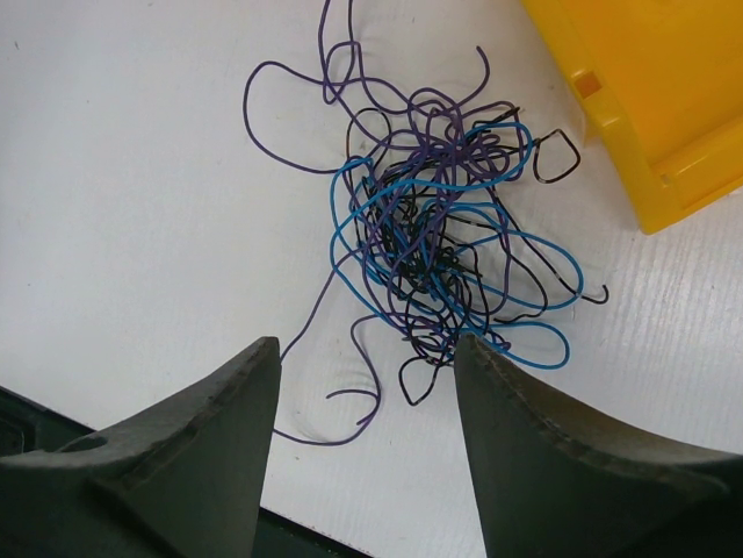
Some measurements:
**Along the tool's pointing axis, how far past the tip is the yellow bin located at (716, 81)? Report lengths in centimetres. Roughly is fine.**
It's 13 centimetres.

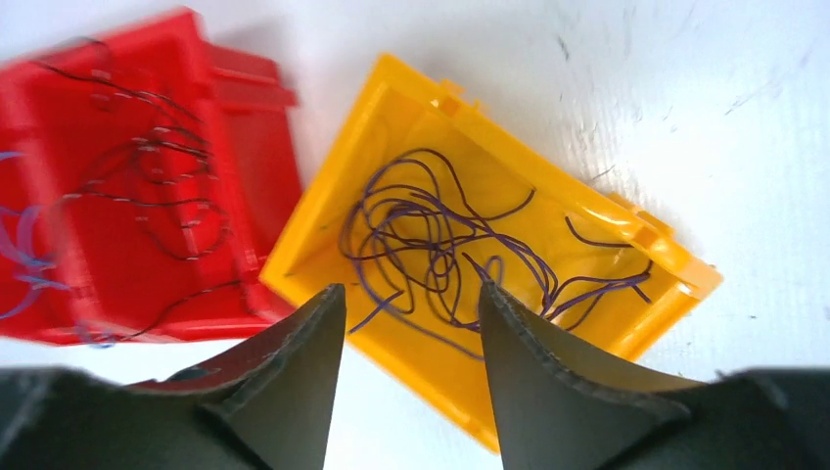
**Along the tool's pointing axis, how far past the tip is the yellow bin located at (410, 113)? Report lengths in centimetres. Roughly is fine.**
It's 10 centimetres.

